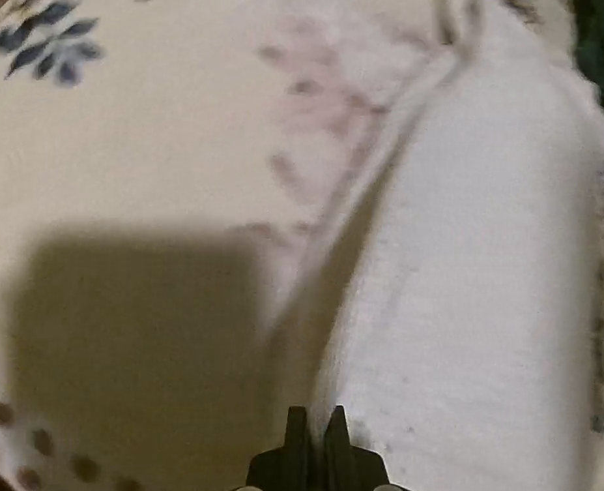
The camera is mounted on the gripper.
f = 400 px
Question: Which is the more distant of pixel column 214, row 359 and pixel column 309, row 205?
Answer: Pixel column 309, row 205

Question: Tell me the distance from the viewpoint to pixel column 15, row 152.
Answer: About 131 mm

Question: From the camera's point of view, is pixel column 225, row 354 or pixel column 492, row 124 farther away?
Answer: Pixel column 492, row 124

Question: How far is pixel column 512, row 306 from me, looking through this camera?
Answer: About 234 mm

Question: How far from the camera would you say pixel column 432, row 132 is?
Answer: About 236 mm

Question: Estimate the real-world distance between pixel column 512, row 306 and pixel column 225, row 354.
Answer: About 186 mm

